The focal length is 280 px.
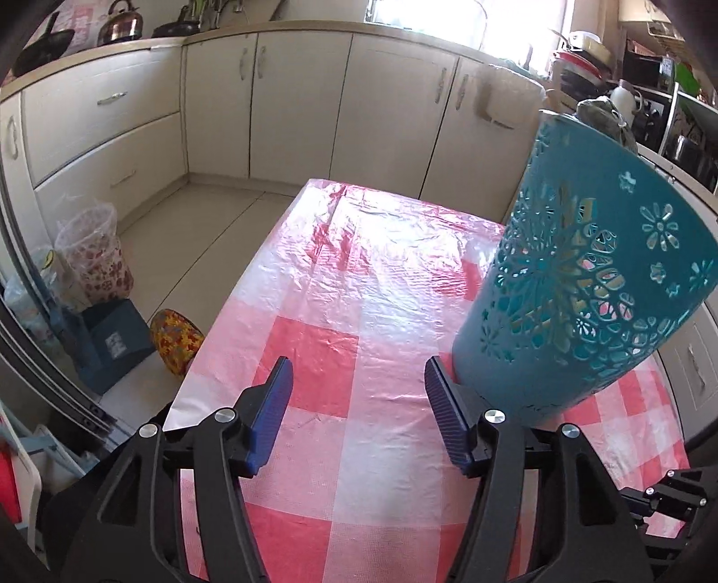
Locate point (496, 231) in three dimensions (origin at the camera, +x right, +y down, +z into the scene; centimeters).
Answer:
(18.0, -7.7, 31.9)

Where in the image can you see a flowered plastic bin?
(94, 260)

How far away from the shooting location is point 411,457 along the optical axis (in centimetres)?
12.1

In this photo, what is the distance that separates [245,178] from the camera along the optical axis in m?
1.097

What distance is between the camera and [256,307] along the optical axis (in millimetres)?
166

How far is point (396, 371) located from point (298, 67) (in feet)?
3.485

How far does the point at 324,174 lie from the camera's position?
1041 millimetres

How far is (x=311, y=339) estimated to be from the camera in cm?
16.2

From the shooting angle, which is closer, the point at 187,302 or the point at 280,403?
the point at 280,403

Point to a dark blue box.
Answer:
(112, 341)

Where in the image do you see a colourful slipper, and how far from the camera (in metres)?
[175, 341], 0.453 metres

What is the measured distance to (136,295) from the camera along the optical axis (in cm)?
64.8

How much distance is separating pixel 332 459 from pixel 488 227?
12.72 inches

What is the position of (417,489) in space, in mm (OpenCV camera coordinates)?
(30, 98, 109)

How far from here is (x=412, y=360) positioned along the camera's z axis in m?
0.166

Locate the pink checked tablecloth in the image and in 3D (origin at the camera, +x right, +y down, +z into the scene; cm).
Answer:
(359, 269), at (0.2, -1.7, 21.6)

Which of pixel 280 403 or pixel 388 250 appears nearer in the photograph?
pixel 280 403

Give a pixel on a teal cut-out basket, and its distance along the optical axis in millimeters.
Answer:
[584,291], 76 millimeters

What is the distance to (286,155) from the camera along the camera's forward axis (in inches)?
39.45

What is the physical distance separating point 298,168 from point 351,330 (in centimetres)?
104.1

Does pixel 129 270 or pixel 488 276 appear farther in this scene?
pixel 129 270

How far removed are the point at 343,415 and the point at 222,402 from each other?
0.064 m
